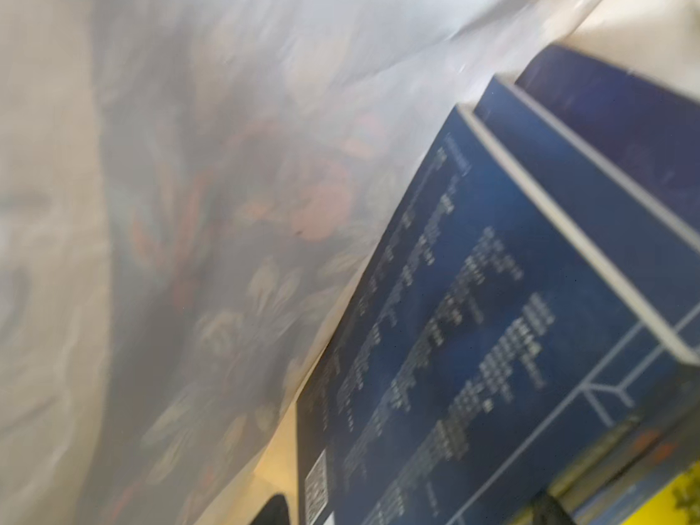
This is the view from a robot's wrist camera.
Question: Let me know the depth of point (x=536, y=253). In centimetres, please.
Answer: Maybe 10.7 cm.

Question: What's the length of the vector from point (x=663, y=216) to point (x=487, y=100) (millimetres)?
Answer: Looks like 81 mm.

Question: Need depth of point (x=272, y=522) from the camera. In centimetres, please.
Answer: Close to 8.5 cm.

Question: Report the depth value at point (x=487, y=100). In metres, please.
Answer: It's about 0.149 m away.

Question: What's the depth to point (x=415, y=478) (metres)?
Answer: Somewhere near 0.131 m.

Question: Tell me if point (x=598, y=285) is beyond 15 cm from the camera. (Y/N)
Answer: N

